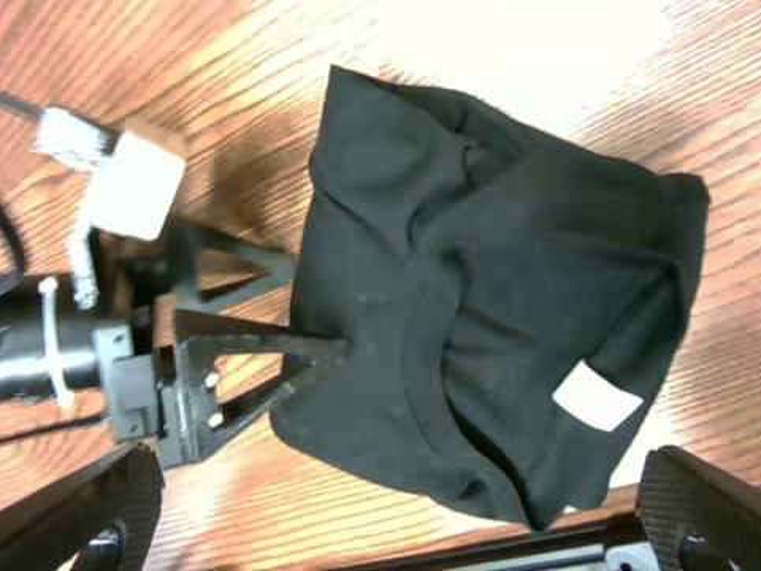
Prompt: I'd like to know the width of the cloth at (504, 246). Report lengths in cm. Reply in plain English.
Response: The span of the cloth at (504, 246) from edge to edge is 20.0 cm.

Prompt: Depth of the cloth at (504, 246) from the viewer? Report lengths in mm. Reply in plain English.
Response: The z-distance from the camera to the cloth at (504, 246) is 258 mm.

